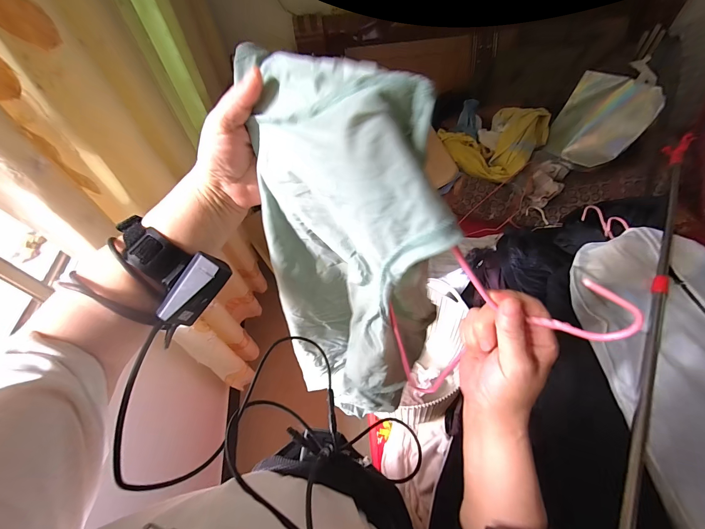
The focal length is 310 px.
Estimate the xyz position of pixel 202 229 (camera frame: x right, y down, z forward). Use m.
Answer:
(-0.146, -0.034, 0.296)

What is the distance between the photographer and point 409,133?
0.203 metres

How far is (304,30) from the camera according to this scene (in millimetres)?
1494

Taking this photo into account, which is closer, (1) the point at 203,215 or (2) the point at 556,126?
(1) the point at 203,215

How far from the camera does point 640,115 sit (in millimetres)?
1072

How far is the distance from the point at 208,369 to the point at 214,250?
2.507 ft

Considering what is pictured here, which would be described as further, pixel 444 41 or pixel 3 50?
pixel 444 41

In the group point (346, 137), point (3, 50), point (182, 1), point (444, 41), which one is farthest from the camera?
point (444, 41)

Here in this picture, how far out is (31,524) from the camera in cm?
17.9

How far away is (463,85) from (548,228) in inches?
33.06

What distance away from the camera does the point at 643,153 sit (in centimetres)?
116.7

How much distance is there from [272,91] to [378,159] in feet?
0.383

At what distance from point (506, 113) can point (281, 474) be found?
1.509 metres

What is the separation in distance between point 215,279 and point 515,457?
31.3cm

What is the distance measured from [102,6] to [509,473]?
102.9 cm

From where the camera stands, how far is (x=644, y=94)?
1062 mm

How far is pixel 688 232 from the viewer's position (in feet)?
4.036

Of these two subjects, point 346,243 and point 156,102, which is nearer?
point 346,243

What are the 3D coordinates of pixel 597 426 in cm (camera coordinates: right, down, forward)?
(50.2, 33.1, 62.6)

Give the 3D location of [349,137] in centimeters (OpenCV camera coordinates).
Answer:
(-0.2, -8.1, 19.4)

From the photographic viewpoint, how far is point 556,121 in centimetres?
129.5

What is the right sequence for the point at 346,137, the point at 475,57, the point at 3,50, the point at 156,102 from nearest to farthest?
the point at 346,137
the point at 3,50
the point at 156,102
the point at 475,57

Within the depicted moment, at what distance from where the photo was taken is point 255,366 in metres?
1.332
